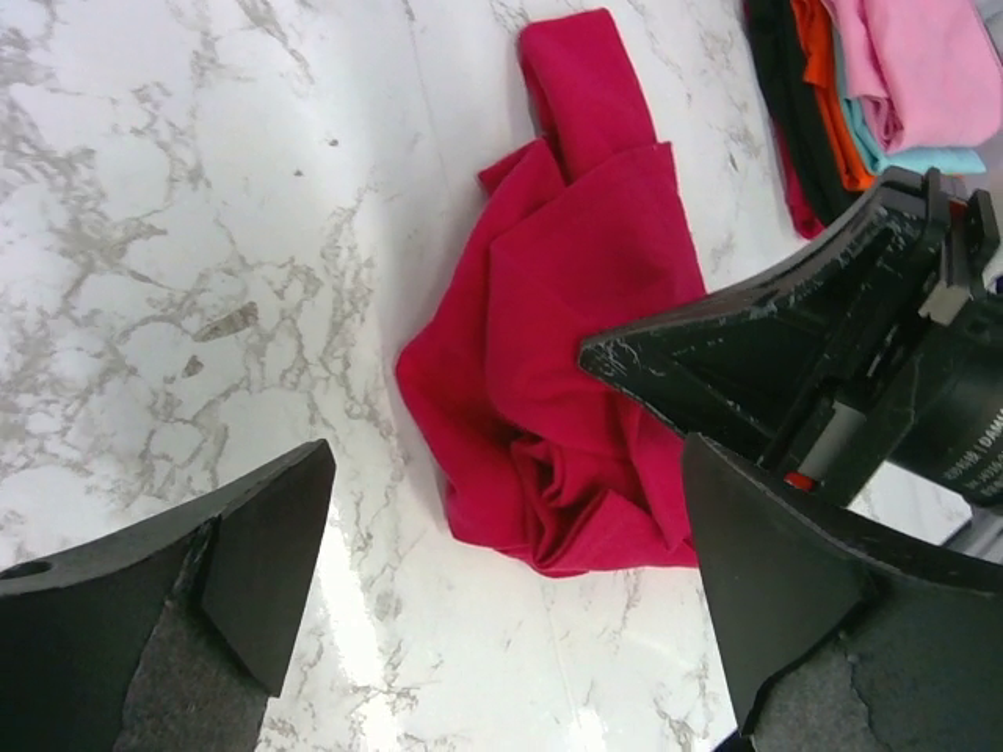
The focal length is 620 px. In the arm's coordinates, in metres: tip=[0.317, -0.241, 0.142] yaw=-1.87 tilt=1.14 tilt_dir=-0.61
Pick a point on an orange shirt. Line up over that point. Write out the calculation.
Orange shirt: at (817, 69)
Going straight down, the gripper lands at: (334, 466)
Gap right in the image: about 0.315 m
Gap up in the image: about 0.281 m
Image right, in the arm's axes = (cos(yaw), sin(yaw)) = (cos(-1.87), sin(-1.87)) = (-0.295, -0.956)
Image up, in the arm's axes = (-sin(yaw), cos(yaw)) = (0.956, -0.295)
Move = gap right * image right + gap up * image up = 0.315 * (-0.295, -0.956) + 0.281 * (0.956, -0.295) = (0.176, -0.384) m
New position = tip + move = (0.317, -0.241) + (0.176, -0.384) = (0.493, -0.625) m
Distance to move = sqrt(0.176^2 + (-0.384)^2) = 0.422 m
Lined up before the move (within 0.02 m)? 0.422 >= 0.02, so no
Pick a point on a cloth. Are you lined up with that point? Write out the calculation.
Cloth: at (566, 477)
Going straight down, the gripper lands at: (334, 466)
Gap right in the image: about 0.080 m
Gap up in the image: about -0.004 m
Image right, in the arm's axes = (cos(yaw), sin(yaw)) = (cos(-1.87), sin(-1.87)) = (-0.295, -0.956)
Image up, in the arm's axes = (-sin(yaw), cos(yaw)) = (0.956, -0.295)
Move = gap right * image right + gap up * image up = 0.080 * (-0.295, -0.956) + (-0.004) * (0.956, -0.295) = (-0.027, -0.075) m
New position = tip + move = (0.317, -0.241) + (-0.027, -0.075) = (0.290, -0.316) m
Distance to move = sqrt((-0.027)^2 + (-0.075)^2) = 0.080 m
Lined up (within 0.02 m)? 0.080 >= 0.02, so no
